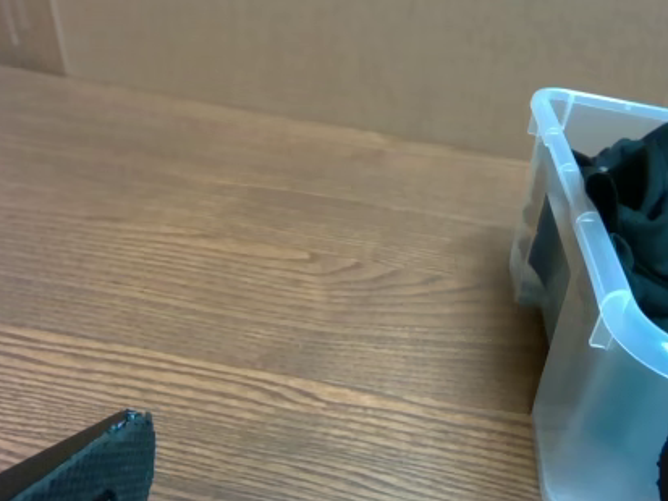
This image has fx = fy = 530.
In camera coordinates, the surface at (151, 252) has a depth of 0.401 m.
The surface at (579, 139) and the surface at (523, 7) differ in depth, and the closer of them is the surface at (579, 139).
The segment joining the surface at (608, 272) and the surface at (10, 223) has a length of 0.413 m.
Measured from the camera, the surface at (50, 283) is 0.366 m away.
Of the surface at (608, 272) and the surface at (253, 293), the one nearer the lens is the surface at (608, 272).
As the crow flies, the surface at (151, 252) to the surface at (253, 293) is 0.088 m.
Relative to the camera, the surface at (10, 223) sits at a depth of 0.420 m.
